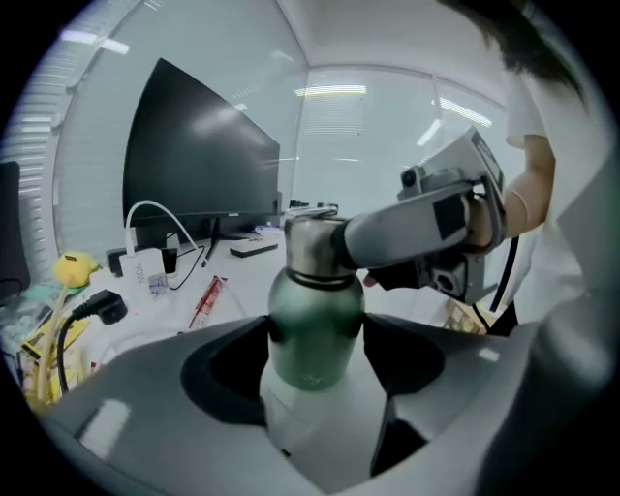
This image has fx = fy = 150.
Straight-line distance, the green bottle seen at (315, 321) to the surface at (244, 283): 23.1cm.
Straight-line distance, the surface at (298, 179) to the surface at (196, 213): 96.3cm.
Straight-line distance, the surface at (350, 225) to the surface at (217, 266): 34.4cm.
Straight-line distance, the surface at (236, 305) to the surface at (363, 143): 123.9cm.
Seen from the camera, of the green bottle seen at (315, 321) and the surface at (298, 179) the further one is the surface at (298, 179).
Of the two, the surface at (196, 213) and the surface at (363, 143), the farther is the surface at (363, 143).
